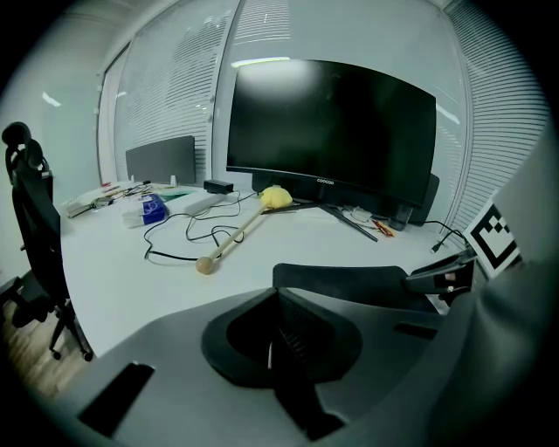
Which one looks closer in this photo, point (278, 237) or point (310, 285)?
point (310, 285)

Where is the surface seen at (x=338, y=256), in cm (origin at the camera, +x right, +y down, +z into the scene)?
(11.4, 5.9, 23.2)

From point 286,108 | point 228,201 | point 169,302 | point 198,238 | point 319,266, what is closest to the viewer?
point 169,302

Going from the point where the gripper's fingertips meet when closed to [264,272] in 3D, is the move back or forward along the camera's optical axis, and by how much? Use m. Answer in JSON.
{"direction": "forward", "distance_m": 0.071}

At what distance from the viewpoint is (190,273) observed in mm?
157

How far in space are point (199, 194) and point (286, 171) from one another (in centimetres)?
28.9

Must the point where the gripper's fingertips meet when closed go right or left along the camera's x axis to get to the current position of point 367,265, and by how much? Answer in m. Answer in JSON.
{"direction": "right", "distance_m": 0.158}

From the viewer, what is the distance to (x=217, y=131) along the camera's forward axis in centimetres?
48.2

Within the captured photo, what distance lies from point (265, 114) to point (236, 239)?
0.341 m

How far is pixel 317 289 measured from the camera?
15.9 cm

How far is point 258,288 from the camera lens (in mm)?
156

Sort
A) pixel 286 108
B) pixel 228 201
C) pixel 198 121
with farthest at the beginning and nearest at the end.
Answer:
pixel 198 121, pixel 228 201, pixel 286 108

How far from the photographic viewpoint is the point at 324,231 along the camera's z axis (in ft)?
1.029

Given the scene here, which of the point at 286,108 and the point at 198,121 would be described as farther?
the point at 198,121

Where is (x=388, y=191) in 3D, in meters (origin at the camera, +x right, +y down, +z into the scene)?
(0.298, -0.091, 0.291)

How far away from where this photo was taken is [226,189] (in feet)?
1.280

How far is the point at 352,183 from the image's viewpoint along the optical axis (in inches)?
12.30

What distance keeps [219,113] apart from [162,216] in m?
0.502

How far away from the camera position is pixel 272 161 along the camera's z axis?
34.6cm

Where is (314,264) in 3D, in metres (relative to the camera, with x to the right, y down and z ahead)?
(0.060, 0.065, 0.208)

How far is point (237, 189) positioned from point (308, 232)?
405 mm

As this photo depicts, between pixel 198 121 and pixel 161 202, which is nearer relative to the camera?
pixel 161 202

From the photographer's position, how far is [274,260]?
0.675 feet

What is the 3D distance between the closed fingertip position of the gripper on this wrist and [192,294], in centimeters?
11.7

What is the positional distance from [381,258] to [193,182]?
779 millimetres

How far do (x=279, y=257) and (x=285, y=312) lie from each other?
0.125m

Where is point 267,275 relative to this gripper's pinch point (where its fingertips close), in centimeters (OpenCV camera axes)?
(-2.3, 1.7, 6.7)
